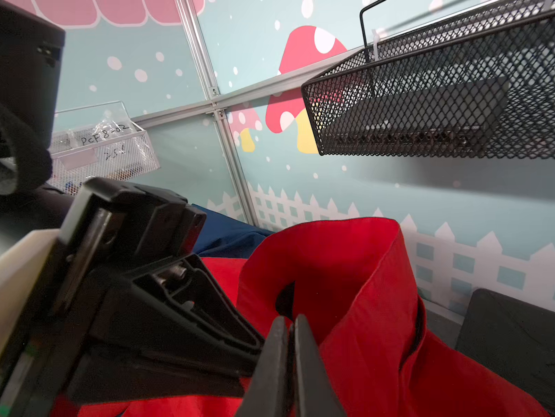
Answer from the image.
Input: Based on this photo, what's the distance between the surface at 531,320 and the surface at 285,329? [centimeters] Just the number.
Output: 43.8
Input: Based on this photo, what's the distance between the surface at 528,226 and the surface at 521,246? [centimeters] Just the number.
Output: 3.2
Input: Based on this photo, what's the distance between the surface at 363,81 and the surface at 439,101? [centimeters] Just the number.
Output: 6.6
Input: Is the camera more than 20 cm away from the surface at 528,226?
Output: yes
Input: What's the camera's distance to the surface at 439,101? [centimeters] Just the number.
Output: 17.6
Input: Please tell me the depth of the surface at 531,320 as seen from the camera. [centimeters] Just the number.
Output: 31.3
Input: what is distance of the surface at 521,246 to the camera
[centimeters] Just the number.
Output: 31.9
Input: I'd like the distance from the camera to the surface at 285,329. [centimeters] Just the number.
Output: 8.8
